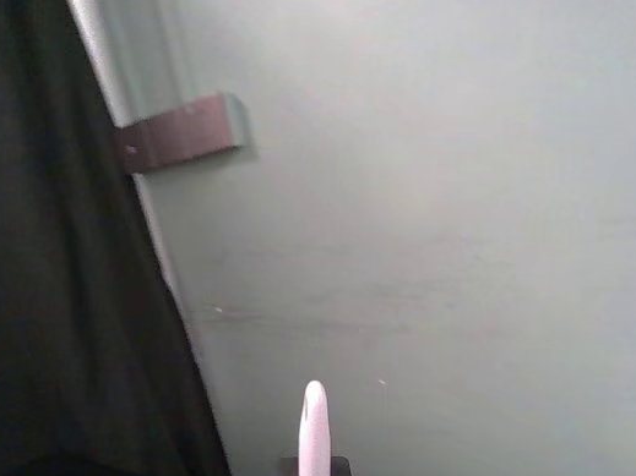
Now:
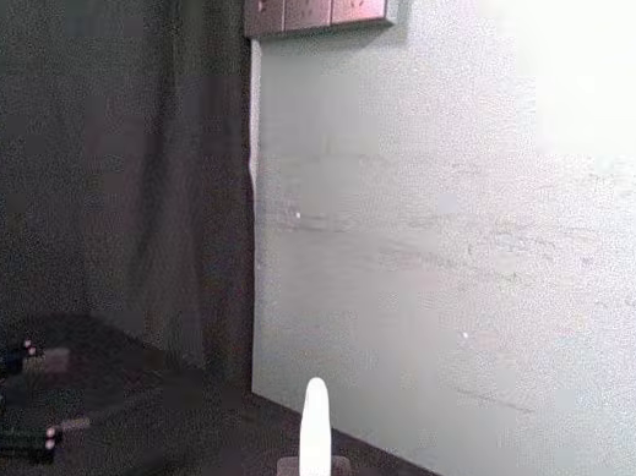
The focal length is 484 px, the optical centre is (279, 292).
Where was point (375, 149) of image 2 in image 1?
[263, 246]
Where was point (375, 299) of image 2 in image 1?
[303, 366]
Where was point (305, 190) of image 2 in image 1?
[218, 288]
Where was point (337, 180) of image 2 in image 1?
[241, 275]
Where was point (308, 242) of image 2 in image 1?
[234, 331]
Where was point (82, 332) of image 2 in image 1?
[59, 473]
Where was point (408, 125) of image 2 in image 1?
[282, 222]
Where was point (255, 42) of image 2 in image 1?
[138, 175]
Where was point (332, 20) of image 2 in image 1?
[193, 153]
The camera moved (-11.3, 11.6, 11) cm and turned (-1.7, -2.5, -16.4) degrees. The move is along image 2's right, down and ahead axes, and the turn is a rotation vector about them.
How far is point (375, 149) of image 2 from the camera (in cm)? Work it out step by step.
Same point in image 1: (263, 246)
Lens distortion: small
Corrected for the turn = (263, 246) rotated by (1.7, 2.5, 16.4) degrees = (300, 232)
Disparity in y = 232 − 149 = 83 px
Pixels from centre = 232 − 292 = -60 px
Depth = (focal length × move down − pixels from centre × move ahead) / disparity = (484 × 11.6 − (-60) × 11) / 83 = (5614.4 − (-660)) / 83 = 6274.4 / 83 = 75.6 cm
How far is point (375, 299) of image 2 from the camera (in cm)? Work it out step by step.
Same point in image 1: (303, 366)
Lens distortion: small
Corrected for the turn = (303, 366) rotated by (1.7, 2.5, 16.4) degrees = (304, 358)
Disparity in x = 304 − 375 = -71 px
Pixels from centre = 304 − 279 = 25 px
Depth = (focal length × move right − pixels from centre × move ahead) / disparity = (484 × (-11.3) − 25 × 11) / (-71) = (-5469.2 − 275) / (-71) = -5744.2 / (-71) = 80.9 cm
